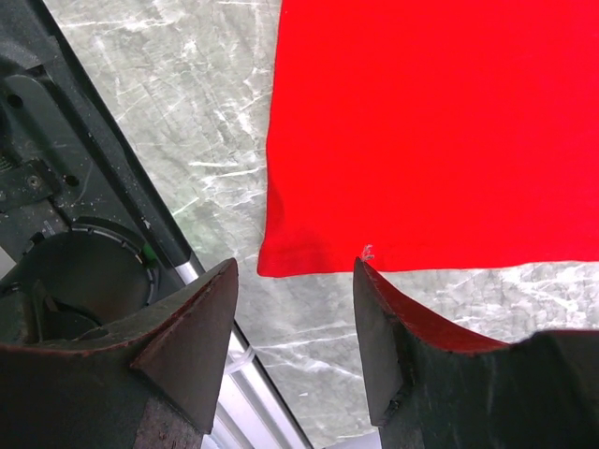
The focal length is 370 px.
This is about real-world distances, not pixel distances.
[request] Give an estimate of the distance between the point at (316, 159) and the point at (232, 165).
[reply] Roughly 45 millimetres.
[request] Give an estimate of the distance between the point at (285, 149) and the point at (18, 152).
[reply] Roughly 128 millimetres.
[request] Give an estimate of the distance between the point at (237, 369) and the point at (509, 310).
[reply] Roughly 208 millimetres.
